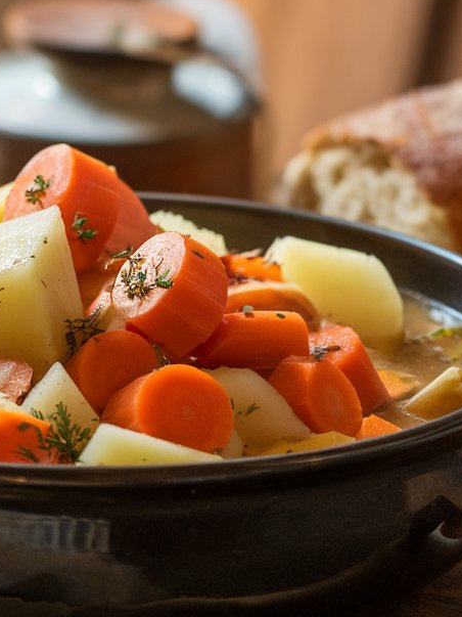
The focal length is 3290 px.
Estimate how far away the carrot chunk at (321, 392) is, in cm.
79.6
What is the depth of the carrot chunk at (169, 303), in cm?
79.8
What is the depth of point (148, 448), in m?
0.76
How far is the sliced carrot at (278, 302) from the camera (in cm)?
83.7
